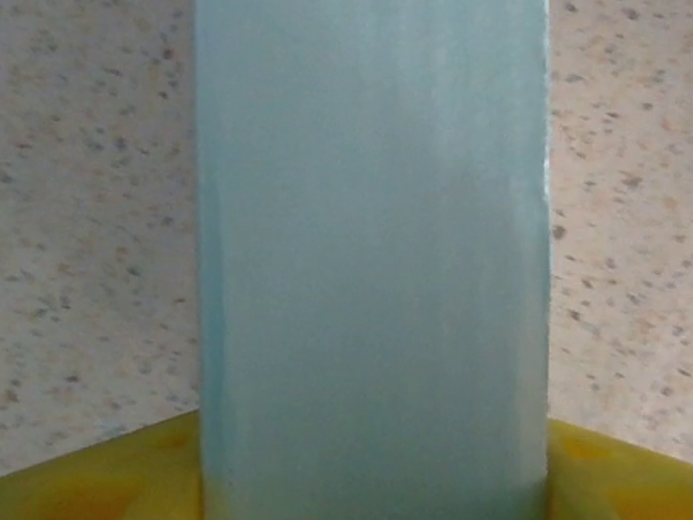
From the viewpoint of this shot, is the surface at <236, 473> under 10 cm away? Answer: yes
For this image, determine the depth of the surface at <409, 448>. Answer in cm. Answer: Approximately 7.2 cm.
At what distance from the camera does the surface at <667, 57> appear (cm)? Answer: It's about 16.3 cm away.
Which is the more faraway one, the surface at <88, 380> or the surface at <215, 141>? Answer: I'd go with the surface at <88, 380>.
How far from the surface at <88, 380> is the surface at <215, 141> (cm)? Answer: Around 13.8 cm.
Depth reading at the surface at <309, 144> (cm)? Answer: About 7.0 cm from the camera.
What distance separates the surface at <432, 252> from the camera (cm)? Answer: The camera is 7.0 cm from the surface at <432, 252>.
